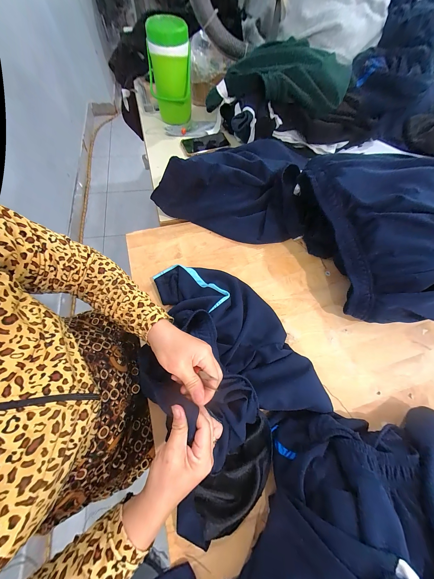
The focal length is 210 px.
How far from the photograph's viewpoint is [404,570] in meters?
0.212

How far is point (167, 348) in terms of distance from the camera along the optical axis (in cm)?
27.7

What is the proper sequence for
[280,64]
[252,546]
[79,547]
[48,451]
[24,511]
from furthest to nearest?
[280,64], [252,546], [79,547], [48,451], [24,511]

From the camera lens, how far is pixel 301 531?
25.3 cm

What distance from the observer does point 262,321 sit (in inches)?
16.60

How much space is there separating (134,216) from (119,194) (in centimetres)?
21.4

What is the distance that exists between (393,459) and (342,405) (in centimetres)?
9.5

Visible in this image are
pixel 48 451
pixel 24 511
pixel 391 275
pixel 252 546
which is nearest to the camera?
pixel 24 511

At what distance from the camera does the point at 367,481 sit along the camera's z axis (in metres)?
0.246

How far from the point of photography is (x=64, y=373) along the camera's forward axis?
241 millimetres

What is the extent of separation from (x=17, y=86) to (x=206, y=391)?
1.668 m

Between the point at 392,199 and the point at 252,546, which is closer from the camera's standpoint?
the point at 252,546

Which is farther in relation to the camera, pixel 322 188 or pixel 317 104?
pixel 317 104

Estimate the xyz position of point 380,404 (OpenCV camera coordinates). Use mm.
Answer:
(309, 216, 392)

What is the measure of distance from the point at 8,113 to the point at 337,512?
1.764 m

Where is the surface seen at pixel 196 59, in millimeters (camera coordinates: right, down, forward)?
(-62, -700, 633)

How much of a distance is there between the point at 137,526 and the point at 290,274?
47.6 cm

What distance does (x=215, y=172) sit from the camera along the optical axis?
462 millimetres

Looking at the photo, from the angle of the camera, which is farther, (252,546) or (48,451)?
(252,546)

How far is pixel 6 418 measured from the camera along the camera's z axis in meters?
0.190

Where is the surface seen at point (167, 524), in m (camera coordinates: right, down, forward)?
(-0.073, 0.347, 0.308)

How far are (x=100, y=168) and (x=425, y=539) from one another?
6.816 feet

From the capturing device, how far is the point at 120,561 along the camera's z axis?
21.6cm
